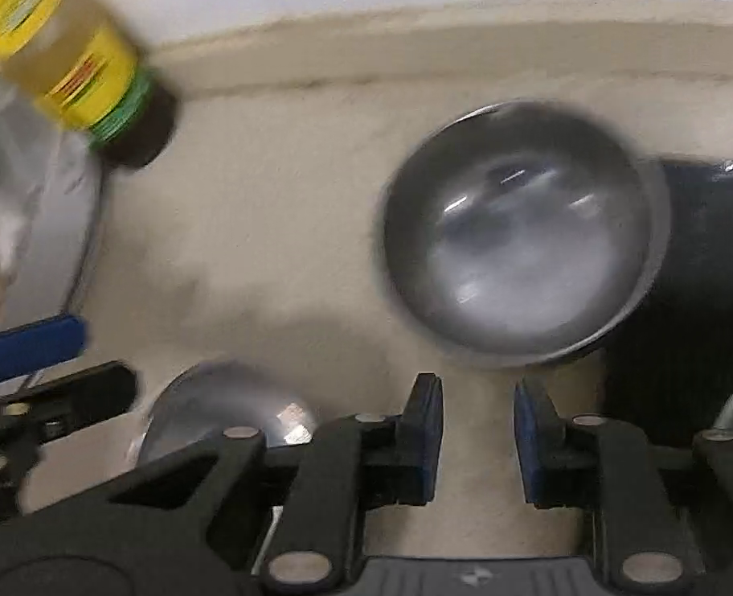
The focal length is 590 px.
Work out how far the spot at pixel column 7, row 240 is from the camera's viewpoint. In centimetres, please. Tell me briefly. About 38.0 centimeters.
What's the range from the camera to the spot at pixel column 694, row 170? In centimetres, please. Tell me briefly. Depth: 24.9 centimeters.
Of the spot at pixel column 384, row 215 and the spot at pixel column 294, row 187, which has the smaller depth? Answer in a sentence. The spot at pixel column 384, row 215 is nearer.
From this vantage point, how far off is the spot at pixel column 532, row 302? In centimetres, please. Tell me briefly. About 23.7 centimeters from the camera.
